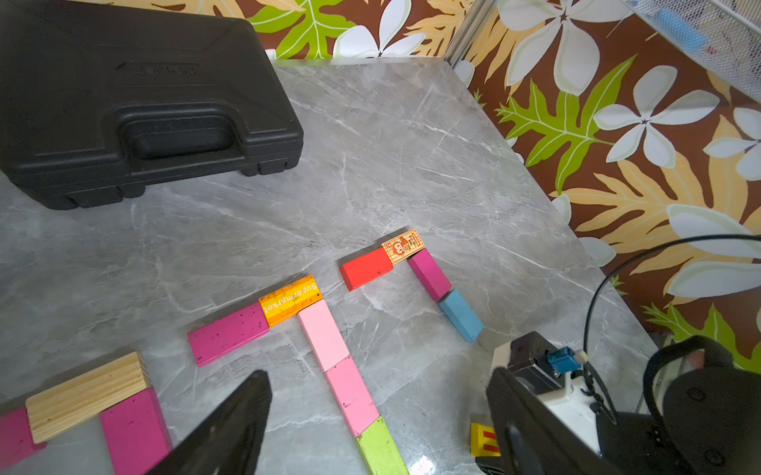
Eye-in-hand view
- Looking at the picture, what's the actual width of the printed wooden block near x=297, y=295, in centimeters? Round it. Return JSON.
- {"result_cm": 3}
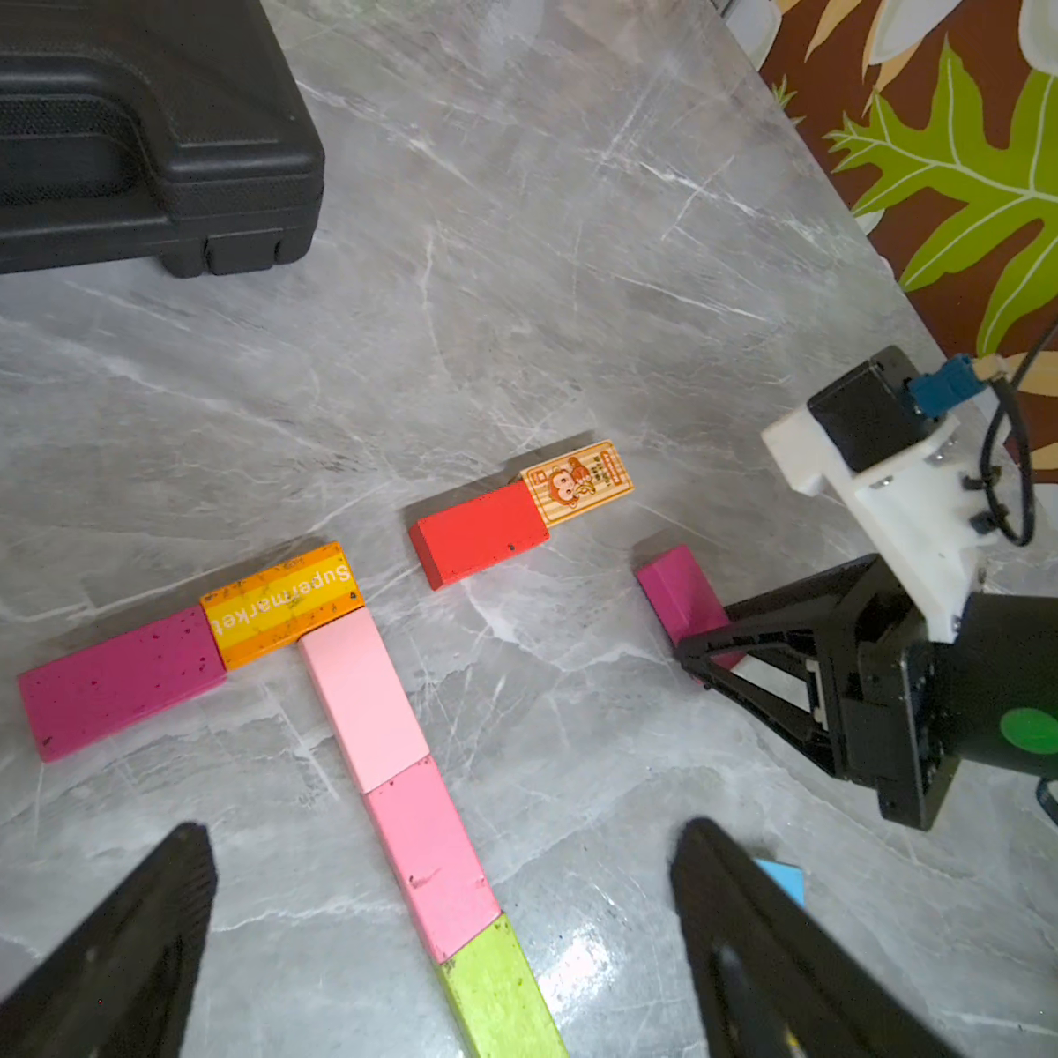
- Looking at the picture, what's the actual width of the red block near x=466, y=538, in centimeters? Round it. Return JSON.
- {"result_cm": 3}
